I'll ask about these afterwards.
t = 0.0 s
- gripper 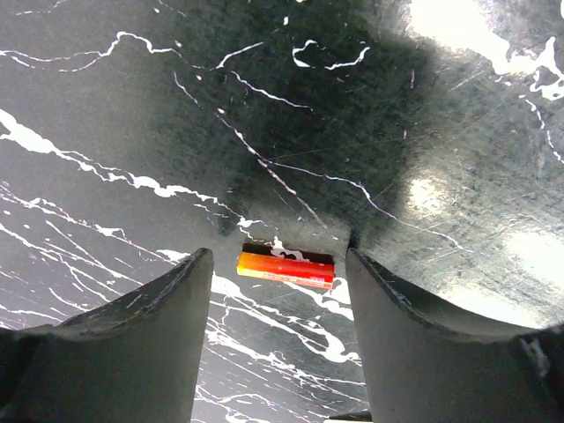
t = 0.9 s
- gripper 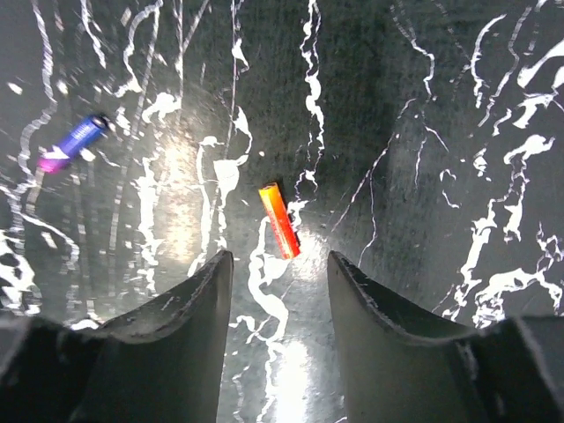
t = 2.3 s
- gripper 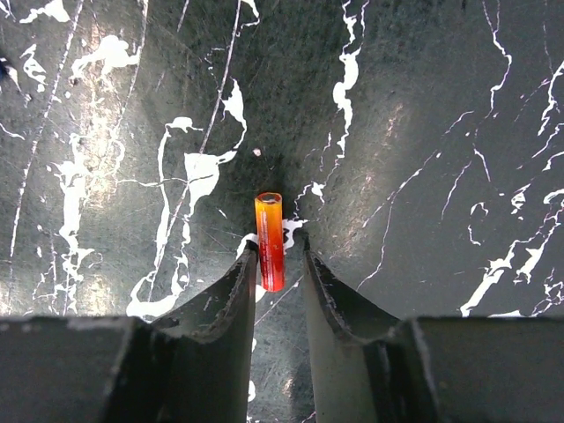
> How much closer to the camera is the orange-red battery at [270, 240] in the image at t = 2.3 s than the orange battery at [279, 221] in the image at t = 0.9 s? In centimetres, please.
5 cm
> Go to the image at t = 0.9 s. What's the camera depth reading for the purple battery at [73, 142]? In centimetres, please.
18 cm
